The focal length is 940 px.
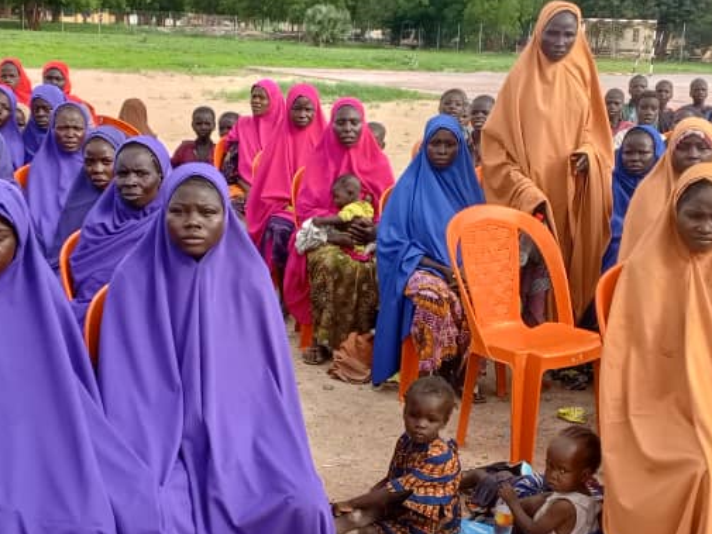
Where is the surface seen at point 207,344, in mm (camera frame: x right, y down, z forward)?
(-512, 270, 3236)

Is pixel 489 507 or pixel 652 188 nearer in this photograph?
pixel 489 507

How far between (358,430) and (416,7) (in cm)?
5366

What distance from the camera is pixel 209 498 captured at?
9.99 ft

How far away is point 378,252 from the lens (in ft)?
19.4

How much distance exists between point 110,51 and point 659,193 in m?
33.4

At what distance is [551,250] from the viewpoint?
541 centimetres

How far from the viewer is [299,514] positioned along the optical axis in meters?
2.99

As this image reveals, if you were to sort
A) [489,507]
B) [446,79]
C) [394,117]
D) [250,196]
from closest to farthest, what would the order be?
[489,507] → [250,196] → [394,117] → [446,79]

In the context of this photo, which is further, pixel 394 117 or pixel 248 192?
pixel 394 117

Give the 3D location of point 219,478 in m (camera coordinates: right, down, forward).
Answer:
(-0.45, 0.70, 3.06)

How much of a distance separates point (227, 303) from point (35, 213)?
10.6ft

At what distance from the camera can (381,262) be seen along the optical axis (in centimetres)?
586

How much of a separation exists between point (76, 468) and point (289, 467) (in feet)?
2.31

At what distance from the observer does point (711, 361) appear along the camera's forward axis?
3.47 metres

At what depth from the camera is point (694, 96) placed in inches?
403

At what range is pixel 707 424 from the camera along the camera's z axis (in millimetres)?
3344

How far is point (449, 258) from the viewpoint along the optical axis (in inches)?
222

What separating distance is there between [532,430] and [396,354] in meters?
1.42

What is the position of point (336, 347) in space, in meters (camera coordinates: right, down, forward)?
(-0.14, 0.57, 6.57)

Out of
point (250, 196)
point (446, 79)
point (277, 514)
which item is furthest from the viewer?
point (446, 79)

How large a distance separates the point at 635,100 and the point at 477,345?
6.02 metres

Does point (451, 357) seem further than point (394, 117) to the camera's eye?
No
